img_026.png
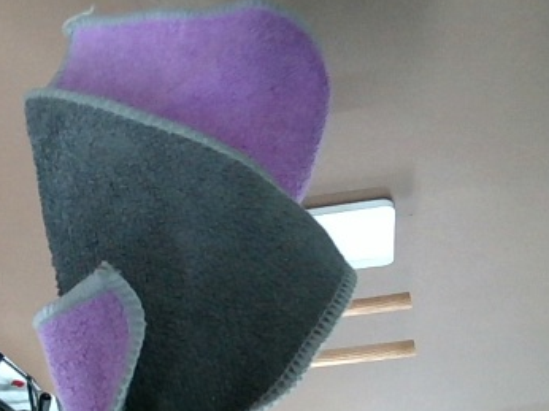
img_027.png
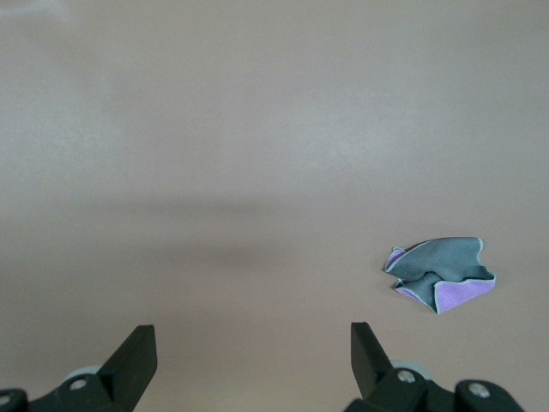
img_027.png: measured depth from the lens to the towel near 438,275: 59.4 cm
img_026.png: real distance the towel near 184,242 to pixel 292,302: 3.6 cm
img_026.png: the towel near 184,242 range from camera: 17.8 cm
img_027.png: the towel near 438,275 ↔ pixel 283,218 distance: 29.8 cm
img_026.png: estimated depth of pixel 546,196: 60.7 cm
